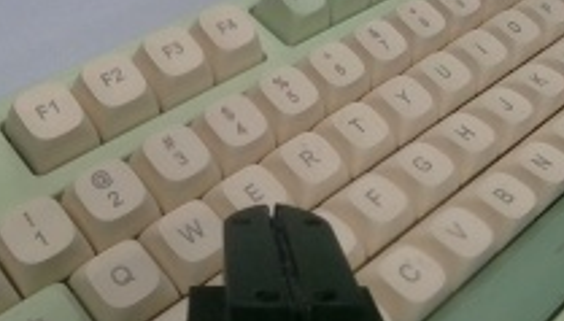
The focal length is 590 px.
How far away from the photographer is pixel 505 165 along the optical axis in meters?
0.167

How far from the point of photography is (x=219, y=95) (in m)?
0.165

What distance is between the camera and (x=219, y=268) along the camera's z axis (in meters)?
0.132

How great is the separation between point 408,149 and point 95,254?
0.282ft

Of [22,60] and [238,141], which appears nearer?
[238,141]

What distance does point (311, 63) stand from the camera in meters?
0.170

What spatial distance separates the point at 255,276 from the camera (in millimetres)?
79

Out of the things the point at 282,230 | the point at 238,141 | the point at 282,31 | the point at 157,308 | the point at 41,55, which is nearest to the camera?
the point at 282,230

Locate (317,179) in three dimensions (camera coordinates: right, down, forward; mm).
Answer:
(8, 5, 149)

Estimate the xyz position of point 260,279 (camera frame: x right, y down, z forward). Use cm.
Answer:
(-0.3, 1.6, 7.9)

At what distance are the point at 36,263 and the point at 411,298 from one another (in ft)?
0.269

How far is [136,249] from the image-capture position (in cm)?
12.6

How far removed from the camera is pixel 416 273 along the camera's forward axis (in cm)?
13.7

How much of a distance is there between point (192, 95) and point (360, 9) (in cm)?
6.8

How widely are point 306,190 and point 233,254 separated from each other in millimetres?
65

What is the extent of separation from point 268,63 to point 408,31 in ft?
0.149

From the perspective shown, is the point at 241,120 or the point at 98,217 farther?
the point at 241,120

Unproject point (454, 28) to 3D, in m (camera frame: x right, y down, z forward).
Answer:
(0.054, -0.041, 0.200)

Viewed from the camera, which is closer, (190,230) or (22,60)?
(190,230)

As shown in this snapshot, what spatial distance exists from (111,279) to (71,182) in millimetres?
26

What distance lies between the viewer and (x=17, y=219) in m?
0.121

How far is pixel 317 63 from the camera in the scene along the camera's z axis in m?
0.171

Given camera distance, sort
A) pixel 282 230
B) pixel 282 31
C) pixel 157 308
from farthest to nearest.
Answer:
pixel 282 31, pixel 157 308, pixel 282 230
